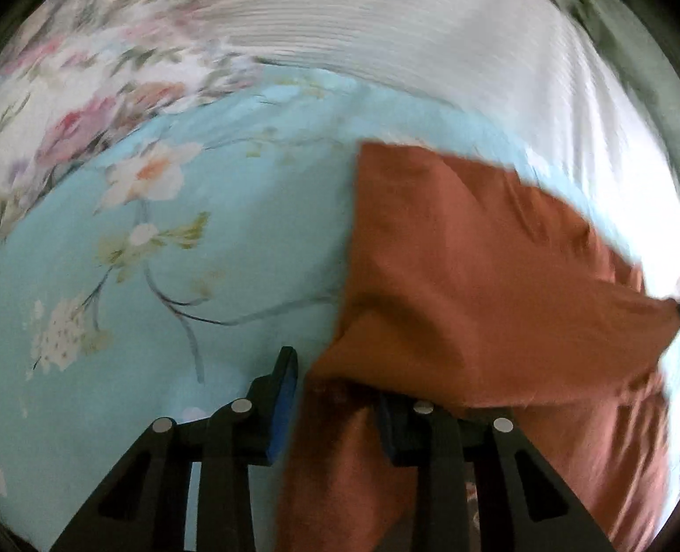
Point x=195, y=103 has a depth from the camera of 0.24 m.
Looking through the camera, point x=290, y=308 is about 0.14 m away.
Of point x=265, y=197 and point x=330, y=299, the camera is closer to point x=330, y=299.
The z-distance from the camera to point x=223, y=430 is 0.06 m.
Point x=477, y=310 sits 0.14 m from the camera.
Seen from the camera, point x=138, y=155 lies at a depth of 0.19 m.
